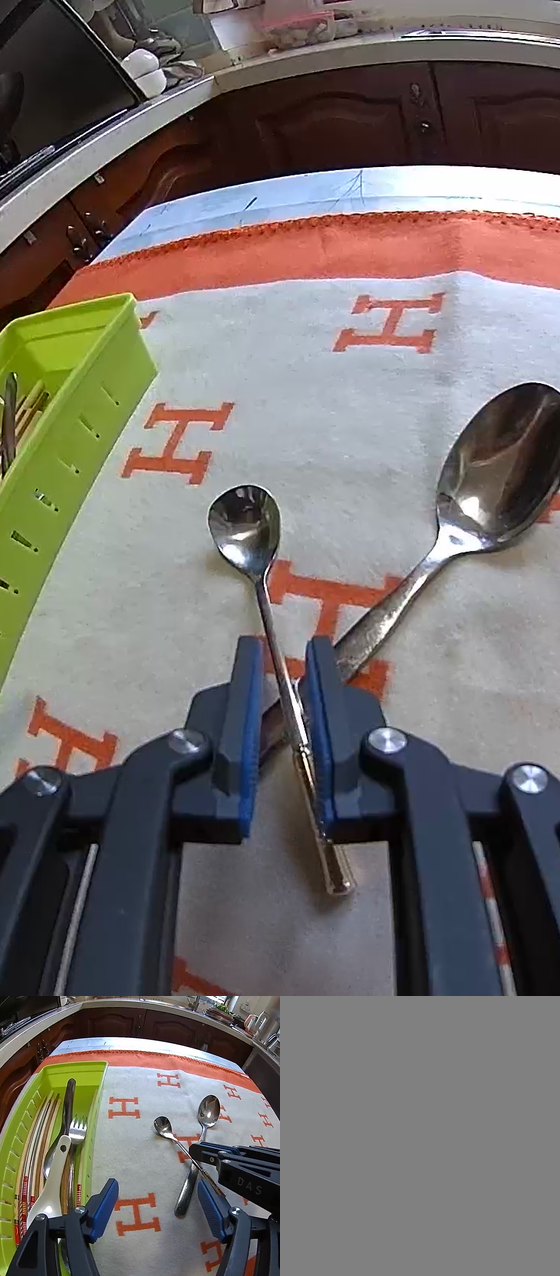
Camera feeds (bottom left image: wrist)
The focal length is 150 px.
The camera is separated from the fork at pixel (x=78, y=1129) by 16 cm.
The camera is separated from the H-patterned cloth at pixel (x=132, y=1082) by 25 cm.
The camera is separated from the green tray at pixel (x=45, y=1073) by 19 cm.
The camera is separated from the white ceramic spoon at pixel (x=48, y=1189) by 12 cm.
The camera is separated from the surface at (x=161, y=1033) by 68 cm.
